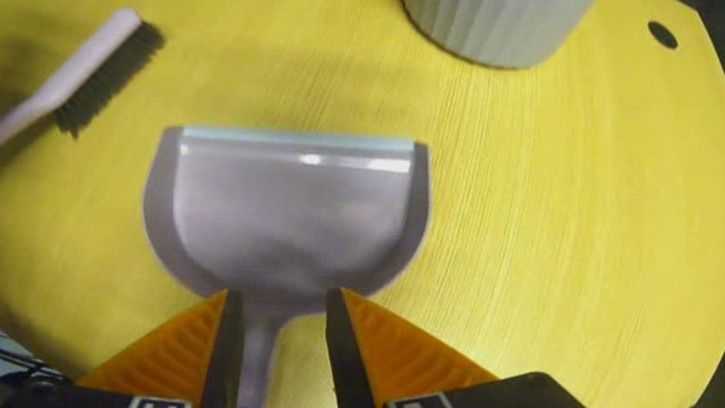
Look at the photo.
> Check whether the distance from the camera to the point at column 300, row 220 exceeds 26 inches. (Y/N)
N.
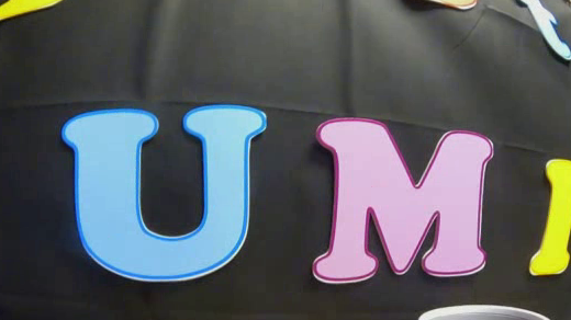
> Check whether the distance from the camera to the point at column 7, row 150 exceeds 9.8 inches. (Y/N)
Y.
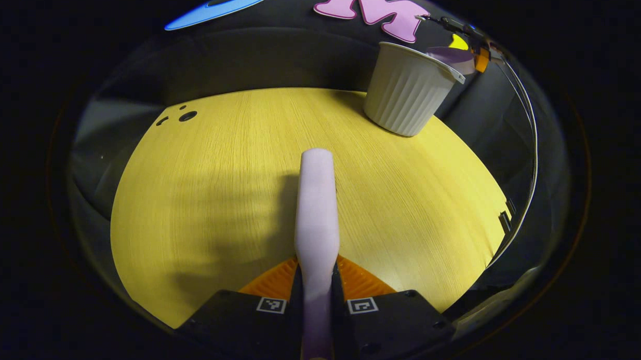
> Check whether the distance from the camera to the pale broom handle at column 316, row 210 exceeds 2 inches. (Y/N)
Y.
